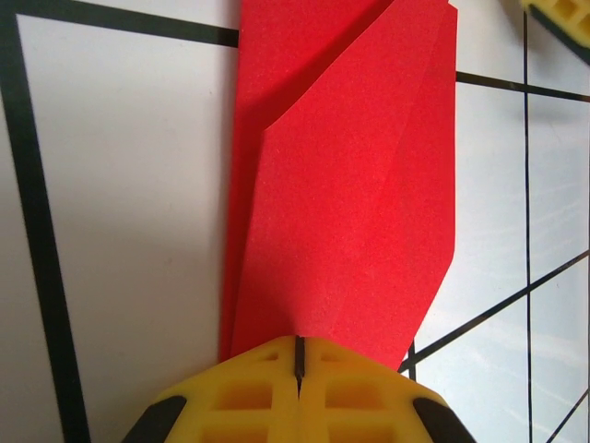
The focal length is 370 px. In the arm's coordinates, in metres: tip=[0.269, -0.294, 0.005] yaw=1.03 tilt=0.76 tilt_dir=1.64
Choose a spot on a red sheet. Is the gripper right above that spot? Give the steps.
Red sheet: at (345, 262)
Spot straight below the gripper: (291, 352)
Gap right in the image ≈ 0.013 m
Gap up in the image ≈ 0.023 m
Image right, in the arm's axes = (cos(yaw), sin(yaw)) = (cos(1.03), sin(1.03)) = (0.515, 0.857)
Image up, in the arm's axes = (-sin(yaw), cos(yaw)) = (-0.857, 0.515)
Move = gap right × image right + gap up × image up = 0.013 × (0.515, 0.857) + 0.023 × (-0.857, 0.515) = (-0.013, 0.023) m
New position = tip + move = (0.269, -0.294) + (-0.013, 0.023) = (0.256, -0.271) m
Length of the move = √((-0.013)² + 0.023²) = 0.026 m
Lined up (within 0.02 m)? 0.026 ≥ 0.02, so no
